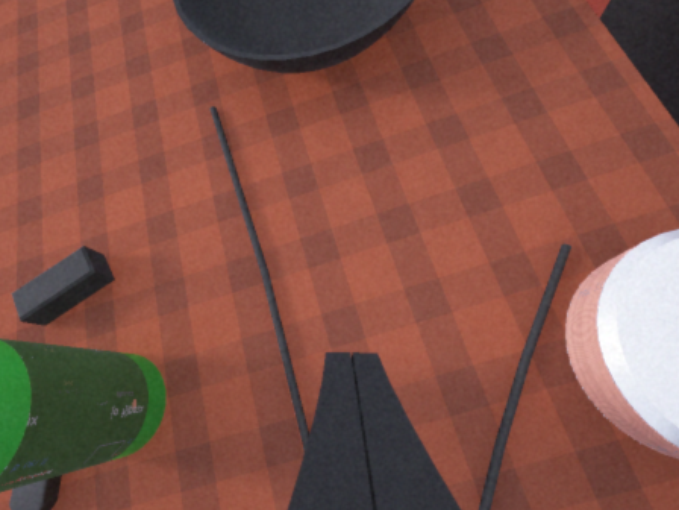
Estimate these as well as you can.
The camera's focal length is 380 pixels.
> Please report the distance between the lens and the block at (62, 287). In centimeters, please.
18.8 centimeters, roughly.
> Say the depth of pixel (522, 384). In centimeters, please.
That's 16.4 centimeters.
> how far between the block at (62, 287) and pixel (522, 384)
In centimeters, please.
It's about 22.5 centimeters.
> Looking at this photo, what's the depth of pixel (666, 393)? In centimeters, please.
About 13.1 centimeters.
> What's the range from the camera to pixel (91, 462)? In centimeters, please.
Estimated at 14.5 centimeters.
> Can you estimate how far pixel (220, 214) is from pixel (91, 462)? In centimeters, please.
I get 12.9 centimeters.
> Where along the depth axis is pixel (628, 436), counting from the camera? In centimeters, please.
Roughly 15.8 centimeters.
